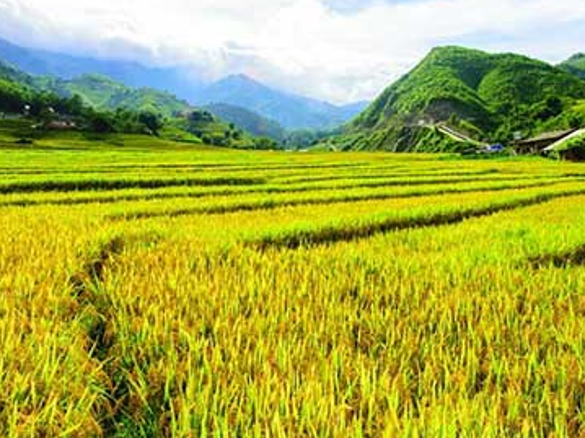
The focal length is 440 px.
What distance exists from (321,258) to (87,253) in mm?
2952

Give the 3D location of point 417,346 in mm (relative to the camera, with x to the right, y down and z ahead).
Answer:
(815, 820, 3032)

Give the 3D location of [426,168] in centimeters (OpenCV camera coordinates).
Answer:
(917, -358, 3078)

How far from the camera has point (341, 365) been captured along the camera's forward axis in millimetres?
2599

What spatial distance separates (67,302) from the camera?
3.70 metres

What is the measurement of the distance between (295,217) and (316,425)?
24.3 ft

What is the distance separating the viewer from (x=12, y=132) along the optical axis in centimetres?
7596

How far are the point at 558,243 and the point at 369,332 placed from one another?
15.7ft

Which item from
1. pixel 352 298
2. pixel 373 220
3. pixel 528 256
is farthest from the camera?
pixel 373 220

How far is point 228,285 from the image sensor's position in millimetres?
4105

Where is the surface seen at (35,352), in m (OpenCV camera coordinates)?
(-1.52, 0.78, 2.62)

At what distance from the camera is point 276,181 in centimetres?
1977

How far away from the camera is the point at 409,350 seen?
115 inches

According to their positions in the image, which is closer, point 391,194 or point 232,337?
point 232,337

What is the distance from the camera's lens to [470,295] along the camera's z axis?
13.3ft

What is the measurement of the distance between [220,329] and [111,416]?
0.92 meters

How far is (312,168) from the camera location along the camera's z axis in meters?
30.1

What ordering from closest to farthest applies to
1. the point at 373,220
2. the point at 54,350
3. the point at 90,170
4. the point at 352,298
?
the point at 54,350 → the point at 352,298 → the point at 373,220 → the point at 90,170

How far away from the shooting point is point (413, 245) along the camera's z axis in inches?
268

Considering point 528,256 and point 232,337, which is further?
point 528,256

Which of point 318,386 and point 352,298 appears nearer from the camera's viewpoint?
point 318,386

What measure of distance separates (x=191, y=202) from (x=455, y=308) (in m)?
9.04

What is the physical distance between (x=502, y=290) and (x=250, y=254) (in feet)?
9.20
